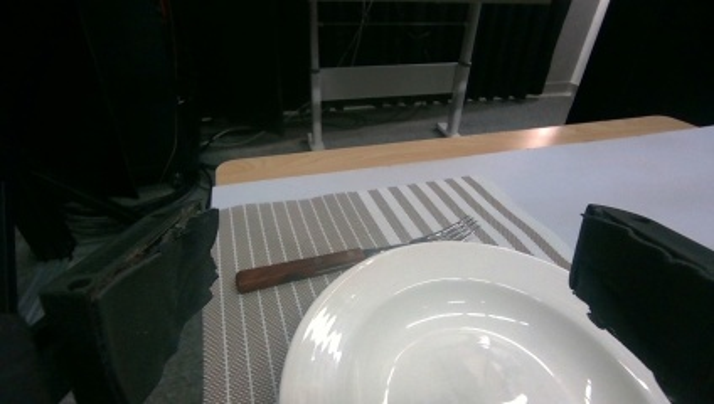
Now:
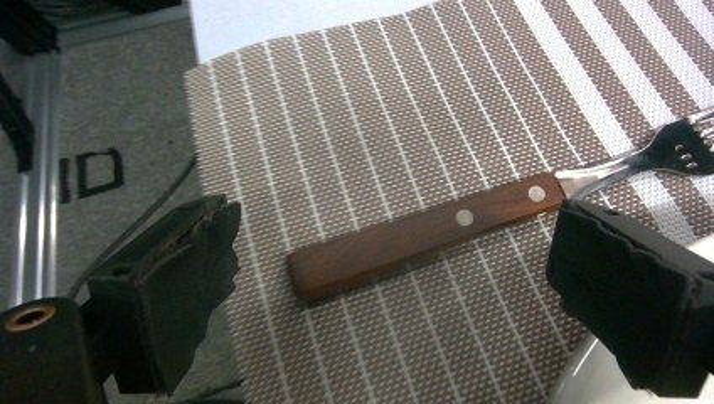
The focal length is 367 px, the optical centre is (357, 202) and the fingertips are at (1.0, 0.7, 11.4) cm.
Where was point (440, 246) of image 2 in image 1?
[306, 270]
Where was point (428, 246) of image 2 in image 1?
[299, 268]
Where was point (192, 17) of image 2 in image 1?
[211, 196]
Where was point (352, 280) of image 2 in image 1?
[264, 283]
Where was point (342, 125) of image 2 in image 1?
[273, 236]
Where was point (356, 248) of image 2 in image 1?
[267, 268]
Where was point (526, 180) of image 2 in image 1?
[349, 250]
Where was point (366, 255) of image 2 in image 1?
[271, 270]
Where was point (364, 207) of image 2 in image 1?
[276, 261]
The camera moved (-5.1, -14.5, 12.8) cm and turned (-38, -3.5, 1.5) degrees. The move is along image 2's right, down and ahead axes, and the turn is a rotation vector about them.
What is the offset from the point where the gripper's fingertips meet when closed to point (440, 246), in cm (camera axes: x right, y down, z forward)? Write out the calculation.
In image 1: (306, 270)
Lens distortion: small
Corrected for the turn = (306, 270) rotated by (38, 3.5, -1.5) degrees = (324, 13)
Shift in y = 13 - 246 = -233 px
Pixels from centre = 13 - 202 = -189 px
Depth = (focal length * move down - pixels from centre * move ahead) / shift = (367 * (-14.5) - (-189) * 12.8) / (-233) = (-5321.5 - (-2419.2)) / (-233) = -2902.3 / (-233) = 12.5 cm
Right of the camera = (x - centre x) * depth / focal length = (440 - 357) * 12.5 / 367 = 2.8 cm
Down from the camera = (y - centre y) * depth / focal length = (246 - 202) * 12.5 / 367 = 1.5 cm
Offset = (right, down, depth) - fingertips = (2.8, 1.5, 12.5) - (1.0, 0.7, 11.4) = (1.8, 0.8, 1.1) cm
Is that point where the fingertips would close? maybe
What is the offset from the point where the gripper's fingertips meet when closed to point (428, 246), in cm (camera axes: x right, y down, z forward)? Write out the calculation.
In image 1: (299, 268)
Lens distortion: small
Corrected for the turn = (299, 268) rotated by (38, 3.5, -1.5) degrees = (316, 10)
Shift in y = 10 - 246 = -236 px
Pixels from centre = 10 - 202 = -192 px
Depth = (focal length * move down - pixels from centre * move ahead) / shift = (367 * (-14.5) - (-192) * 12.8) / (-236) = (-5321.5 - (-2457.6)) / (-236) = -2863.9 / (-236) = 12.1 cm
Right of the camera = (x - centre x) * depth / focal length = (428 - 357) * 12.1 / 367 = 2.3 cm
Down from the camera = (y - centre y) * depth / focal length = (246 - 202) * 12.1 / 367 = 1.5 cm
Offset = (right, down, depth) - fingertips = (2.3, 1.5, 12.1) - (1.0, 0.7, 11.4) = (1.3, 0.8, 0.7) cm
Is that point where the fingertips would close? yes
